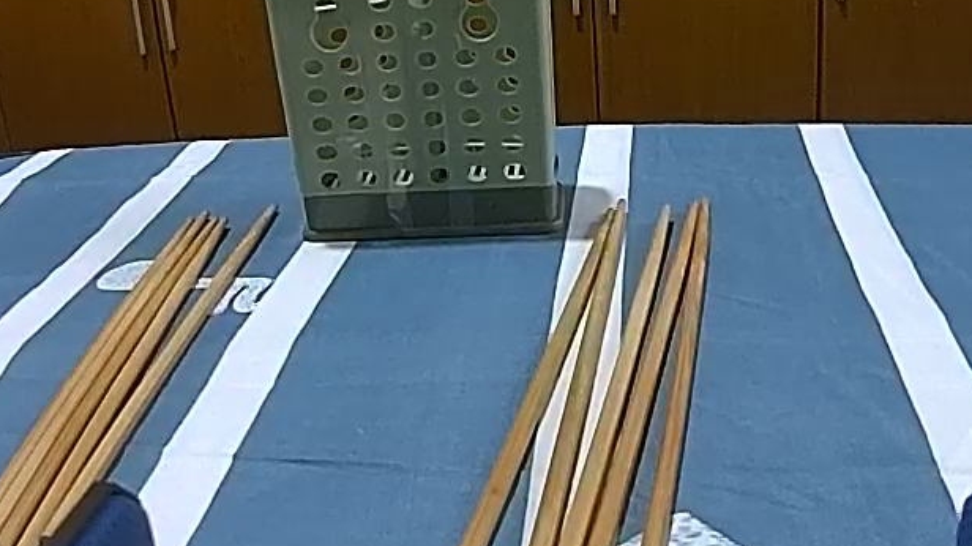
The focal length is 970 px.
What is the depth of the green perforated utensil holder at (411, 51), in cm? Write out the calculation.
Real size ≈ 13.0 cm
Edge pixels: (279, 87), (551, 72)
Size in pixels = √((551 - 279)² + (87 - 72)²) = 272 px
Depth = focal length · real size / size in pixels = 970 · 13.0 / 272 = 46.4 cm
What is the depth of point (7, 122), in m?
1.65
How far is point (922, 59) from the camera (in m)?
1.59
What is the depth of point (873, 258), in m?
0.43
